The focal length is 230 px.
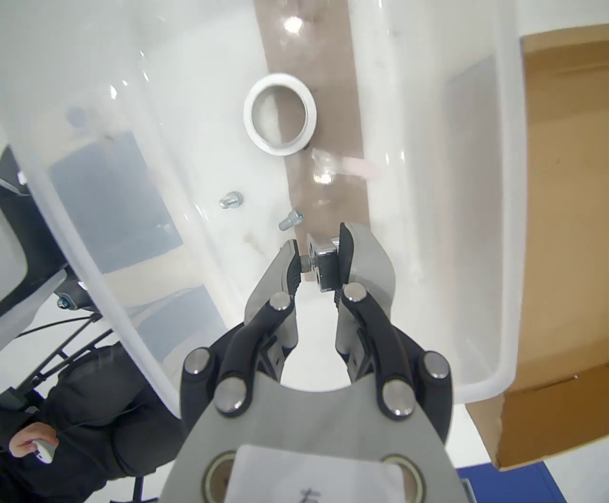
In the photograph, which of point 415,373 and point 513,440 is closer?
point 415,373

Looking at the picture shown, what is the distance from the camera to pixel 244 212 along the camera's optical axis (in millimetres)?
189

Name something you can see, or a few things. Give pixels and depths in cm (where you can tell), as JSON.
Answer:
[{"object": "small metal block", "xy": [324, 266], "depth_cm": 12.2}, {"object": "brown strip", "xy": [308, 63], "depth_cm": 15.2}, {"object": "white ring", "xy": [279, 113]}, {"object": "clear bin", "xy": [507, 191]}]

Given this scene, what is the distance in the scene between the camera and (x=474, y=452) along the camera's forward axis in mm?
294

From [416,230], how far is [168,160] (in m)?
0.209

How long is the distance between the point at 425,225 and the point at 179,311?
0.809ft

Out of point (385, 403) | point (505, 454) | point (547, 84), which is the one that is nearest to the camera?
point (385, 403)

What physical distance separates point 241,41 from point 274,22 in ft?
0.081

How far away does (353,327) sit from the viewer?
0.085m

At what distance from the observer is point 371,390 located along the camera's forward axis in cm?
6.0

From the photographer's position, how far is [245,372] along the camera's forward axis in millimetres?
63

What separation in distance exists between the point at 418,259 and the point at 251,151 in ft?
0.539

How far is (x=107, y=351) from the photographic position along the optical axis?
2.122ft

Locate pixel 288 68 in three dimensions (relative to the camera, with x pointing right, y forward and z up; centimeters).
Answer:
(-1.7, 15.3, 11.7)

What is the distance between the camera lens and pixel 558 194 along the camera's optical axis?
0.544ft

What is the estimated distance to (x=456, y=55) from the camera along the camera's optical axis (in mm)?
147

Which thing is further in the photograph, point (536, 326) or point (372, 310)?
point (536, 326)

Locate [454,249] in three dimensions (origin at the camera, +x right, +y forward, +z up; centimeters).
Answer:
(11.5, 18.5, -0.8)
